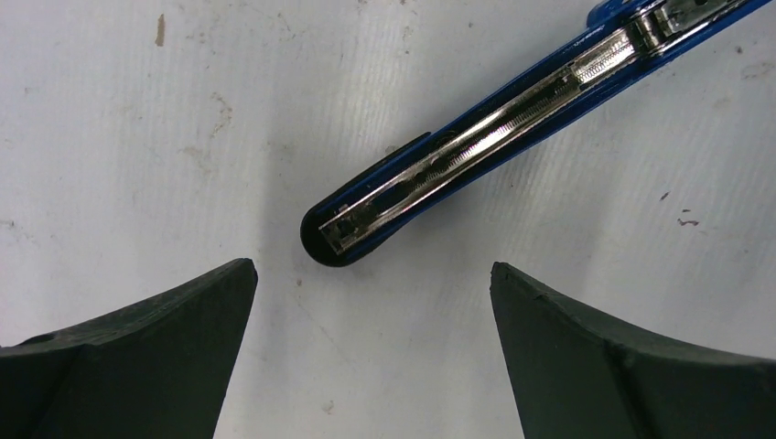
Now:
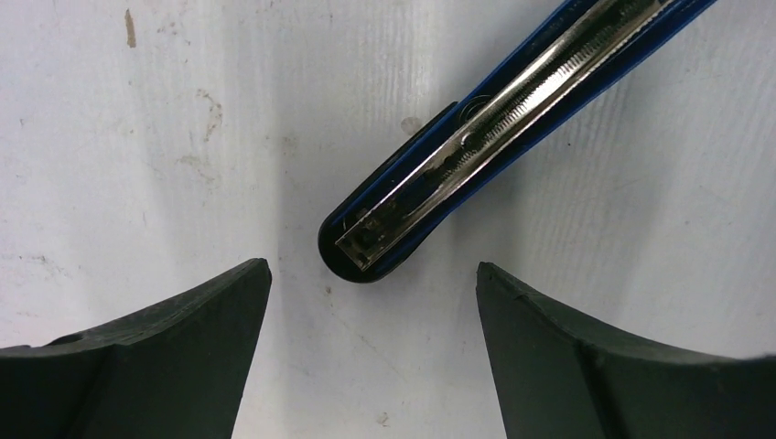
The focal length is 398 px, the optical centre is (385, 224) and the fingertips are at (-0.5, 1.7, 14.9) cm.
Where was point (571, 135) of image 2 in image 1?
[514, 179]
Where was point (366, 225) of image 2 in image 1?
[345, 218]
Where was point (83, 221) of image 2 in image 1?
[68, 193]
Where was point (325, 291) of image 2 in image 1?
[296, 283]
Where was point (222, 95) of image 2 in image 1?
[235, 101]
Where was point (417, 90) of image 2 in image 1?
[402, 125]
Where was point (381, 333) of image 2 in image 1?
[339, 325]
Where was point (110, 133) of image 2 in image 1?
[118, 115]
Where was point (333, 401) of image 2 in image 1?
[285, 388]
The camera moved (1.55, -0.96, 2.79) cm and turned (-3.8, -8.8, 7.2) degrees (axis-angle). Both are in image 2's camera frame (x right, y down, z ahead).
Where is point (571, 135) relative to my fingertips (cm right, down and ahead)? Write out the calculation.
Match in image 1: (514, 179)
Lens distortion: small
Corrected for the turn = (514, 179) rotated by (3.8, 8.8, -7.2) degrees = (578, 127)
Parallax in y = 127 - 135 = -8 px, too small to triangulate
Depth ≈ 13.0 cm
Right of the camera = (x - centre x) · depth / focal length = (571 - 385) · 13.0 / 398 = 6.1 cm
Down from the camera = (y - centre y) · depth / focal length = (135 - 224) · 13.0 / 398 = -2.9 cm
Offset = (right, down, depth) - fingertips = (6.1, -2.9, 13.0) - (-0.5, 1.7, 14.9) = (6.6, -4.6, -1.9) cm
Between the fingers? no
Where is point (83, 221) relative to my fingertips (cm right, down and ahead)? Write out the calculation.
Match in image 1: (68, 193)
Lens distortion: small
Corrected for the turn = (68, 193) rotated by (3.8, 8.8, -7.2) degrees = (154, 203)
Parallax in x = 154 - 83 = 71 px
Pixels from centre = 154 - 385 = -231 px
Depth = (focal length · move right - pixels from centre · move ahead) / parallax = (398 · 1.55 - (-231) · 2.79) / 71 = (616.9 - (-644.49)) / 71 = 1261.39 / 71 = 17.8 cm
Right of the camera ≈ -13.8 cm
Down from the camera ≈ -0.1 cm
Offset = (right, down, depth) - fingertips = (-13.8, -0.1, 17.8) - (-0.5, 1.7, 14.9) = (-13.3, -1.8, 2.9) cm
Between the fingers? no
